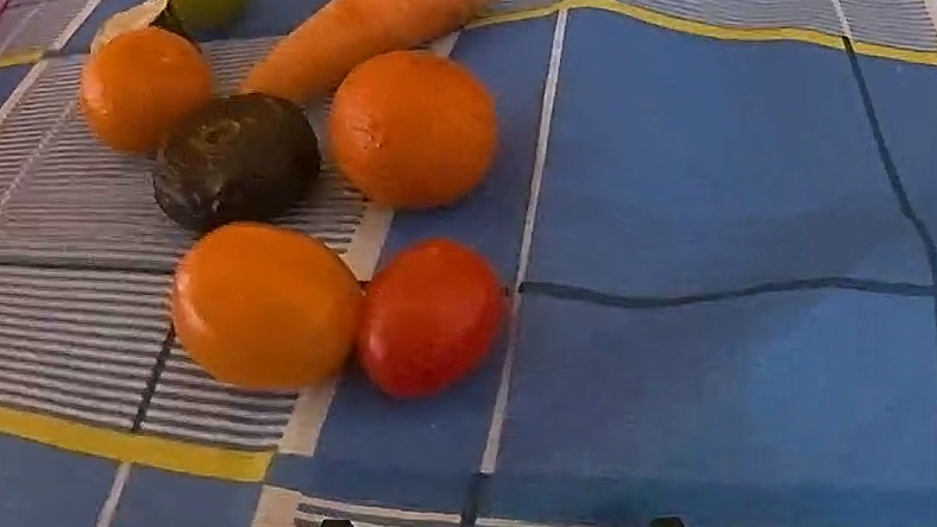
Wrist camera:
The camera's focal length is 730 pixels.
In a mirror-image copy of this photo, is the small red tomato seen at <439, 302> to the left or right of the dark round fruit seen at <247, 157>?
left
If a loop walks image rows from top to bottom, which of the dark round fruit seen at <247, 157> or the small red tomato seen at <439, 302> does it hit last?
the small red tomato
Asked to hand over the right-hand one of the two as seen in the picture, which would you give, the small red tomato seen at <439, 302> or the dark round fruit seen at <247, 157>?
the small red tomato
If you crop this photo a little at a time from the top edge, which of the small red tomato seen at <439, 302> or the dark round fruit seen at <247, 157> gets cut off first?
the dark round fruit
